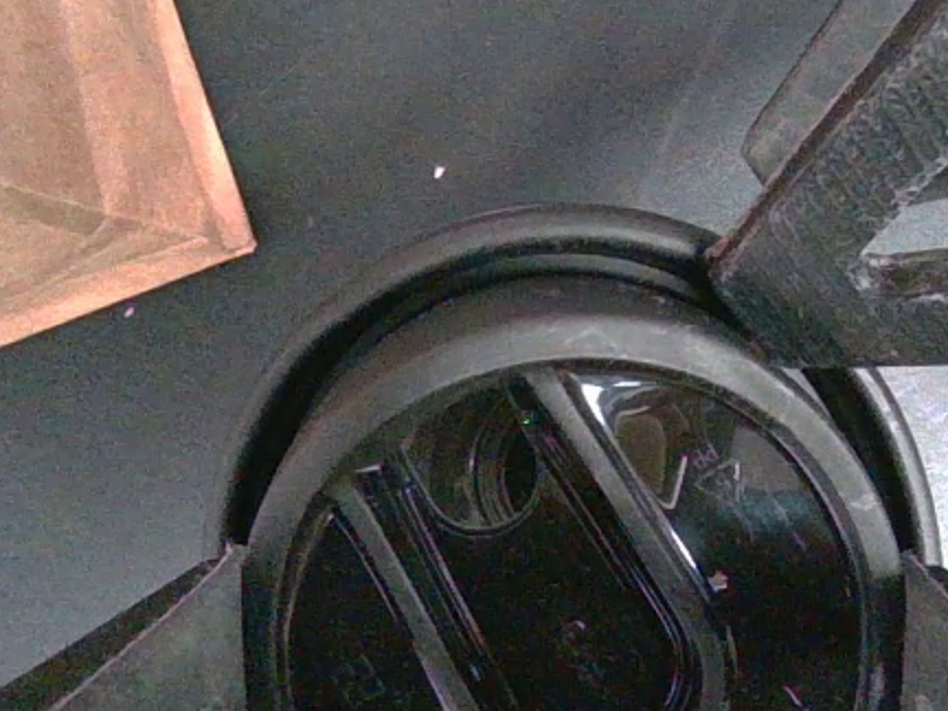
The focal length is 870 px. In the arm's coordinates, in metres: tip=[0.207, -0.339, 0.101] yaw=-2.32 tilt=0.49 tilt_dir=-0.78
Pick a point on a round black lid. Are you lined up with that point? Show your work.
Round black lid: pixel (567, 637)
Spot straight below the gripper: (573, 609)
Offset right in the picture ≈ -0.002 m
Offset up in the picture ≈ -0.003 m
Picture right, in the arm's axes = (cos(yaw), sin(yaw)) = (cos(-2.32), sin(-2.32)) = (-0.681, -0.732)
Picture up, in the arm's axes = (-sin(yaw), cos(yaw)) = (0.732, -0.681)
Move = offset right × picture right + offset up × picture up = -0.002 × (-0.681, -0.732) + (-0.003) × (0.732, -0.681) = (-0.001, 0.004) m
Target = tip + move = (0.207, -0.339) + (-0.001, 0.004) = (0.206, -0.335) m
Length of the move = √((-0.001)² + 0.004²) = 0.004 m
Lined up (within 0.02 m)? 0.004 < 0.02, so yes
